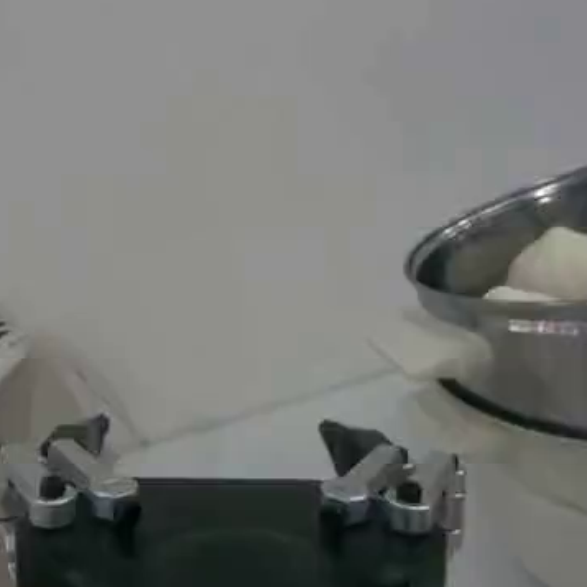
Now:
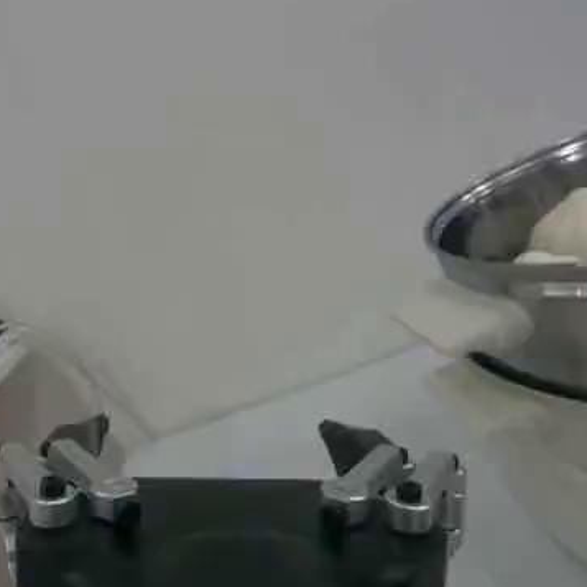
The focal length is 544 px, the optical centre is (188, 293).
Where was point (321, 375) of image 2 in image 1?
[310, 392]
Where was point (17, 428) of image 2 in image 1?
[14, 429]
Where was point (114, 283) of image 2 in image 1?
[114, 292]
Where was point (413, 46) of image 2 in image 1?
[412, 80]
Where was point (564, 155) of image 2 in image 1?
[538, 196]
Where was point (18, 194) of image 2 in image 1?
[26, 202]
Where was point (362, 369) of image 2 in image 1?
[350, 387]
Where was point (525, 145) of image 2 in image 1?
[516, 179]
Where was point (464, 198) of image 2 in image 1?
[445, 231]
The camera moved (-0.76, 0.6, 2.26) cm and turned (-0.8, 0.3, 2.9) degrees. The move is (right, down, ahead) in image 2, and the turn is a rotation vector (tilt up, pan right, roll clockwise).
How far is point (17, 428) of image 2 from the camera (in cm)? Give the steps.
Match in image 1: (14, 429)
Lens distortion: small
With the camera's turn undone = (14, 429) rotated by (0.8, -0.3, -2.9) degrees = (18, 430)
Disparity in y = 430 − 428 = 2 px, too small to triangulate
Depth by eye ≈ 79.2 cm
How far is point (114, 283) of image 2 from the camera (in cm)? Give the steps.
Match in image 1: (114, 292)
Lens distortion: small
With the camera's turn undone = (114, 292) rotated by (0.8, -0.3, -2.9) degrees = (111, 288)
Disparity in y = 288 − 283 = 5 px, too small to triangulate
Depth by eye ≈ 72.2 cm
